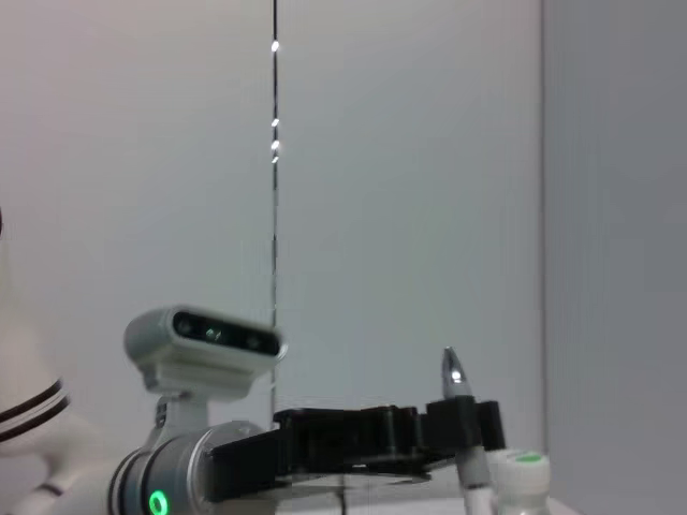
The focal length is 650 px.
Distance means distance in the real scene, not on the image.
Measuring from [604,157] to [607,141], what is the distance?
18 mm

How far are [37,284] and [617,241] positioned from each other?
2.153 feet

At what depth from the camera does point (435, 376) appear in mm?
840

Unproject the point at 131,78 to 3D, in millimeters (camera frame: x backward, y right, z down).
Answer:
(-786, -262, -217)

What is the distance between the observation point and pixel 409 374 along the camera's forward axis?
0.835m

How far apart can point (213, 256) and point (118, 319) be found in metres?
0.130

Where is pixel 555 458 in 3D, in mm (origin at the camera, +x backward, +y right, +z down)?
(-835, 261, 254)

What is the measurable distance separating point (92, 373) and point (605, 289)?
0.593 m

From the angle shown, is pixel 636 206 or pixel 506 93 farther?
pixel 506 93

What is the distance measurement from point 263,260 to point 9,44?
37.7cm

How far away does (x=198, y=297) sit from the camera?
31.05 inches

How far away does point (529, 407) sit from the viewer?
85.8cm

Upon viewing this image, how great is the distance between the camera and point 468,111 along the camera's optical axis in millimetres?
856

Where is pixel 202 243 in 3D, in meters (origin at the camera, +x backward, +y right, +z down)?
(-0.793, -0.181, -0.020)

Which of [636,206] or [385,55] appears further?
[385,55]

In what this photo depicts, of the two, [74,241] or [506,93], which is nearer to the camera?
[74,241]

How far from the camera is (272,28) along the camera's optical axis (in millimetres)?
826

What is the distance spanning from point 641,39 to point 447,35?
0.834 ft

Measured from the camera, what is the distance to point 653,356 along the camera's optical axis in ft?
2.181

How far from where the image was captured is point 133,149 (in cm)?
78.1

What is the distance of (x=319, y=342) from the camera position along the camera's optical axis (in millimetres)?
817
